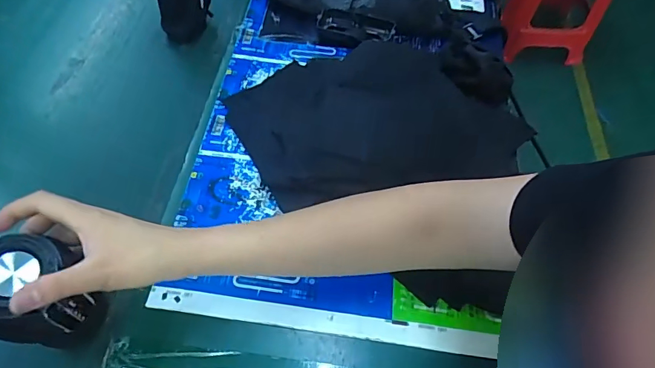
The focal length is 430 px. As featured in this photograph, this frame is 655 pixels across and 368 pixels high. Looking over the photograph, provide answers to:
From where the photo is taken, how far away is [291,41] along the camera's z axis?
64.8cm

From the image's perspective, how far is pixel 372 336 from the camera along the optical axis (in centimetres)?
41.3

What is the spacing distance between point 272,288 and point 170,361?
115 mm

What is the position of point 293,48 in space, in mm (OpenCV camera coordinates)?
(-51, -197, 639)

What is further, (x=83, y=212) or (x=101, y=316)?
(x=101, y=316)

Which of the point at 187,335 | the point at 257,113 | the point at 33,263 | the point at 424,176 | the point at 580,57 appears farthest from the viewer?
the point at 580,57

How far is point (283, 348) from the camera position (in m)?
0.401

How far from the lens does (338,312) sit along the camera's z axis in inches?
16.72

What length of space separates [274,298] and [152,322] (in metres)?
0.120

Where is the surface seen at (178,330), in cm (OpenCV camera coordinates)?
(-14.3, 14.1, 40.2)

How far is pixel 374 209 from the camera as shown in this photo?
37.5 centimetres

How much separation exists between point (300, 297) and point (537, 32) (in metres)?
1.487

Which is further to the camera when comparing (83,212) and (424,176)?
(424,176)

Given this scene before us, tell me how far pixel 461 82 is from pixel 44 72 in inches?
26.14

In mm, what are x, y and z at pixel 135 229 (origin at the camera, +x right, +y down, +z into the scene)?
(-153, 37, 335)

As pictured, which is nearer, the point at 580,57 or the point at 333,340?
the point at 333,340

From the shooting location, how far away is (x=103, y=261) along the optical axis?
0.315 meters

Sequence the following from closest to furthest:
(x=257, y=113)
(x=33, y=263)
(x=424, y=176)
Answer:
1. (x=33, y=263)
2. (x=424, y=176)
3. (x=257, y=113)

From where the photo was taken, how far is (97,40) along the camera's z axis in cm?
63.1

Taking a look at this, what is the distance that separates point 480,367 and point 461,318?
0.153ft

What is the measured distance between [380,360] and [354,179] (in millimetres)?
188

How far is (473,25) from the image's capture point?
0.670 meters

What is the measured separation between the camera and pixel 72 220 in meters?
0.328
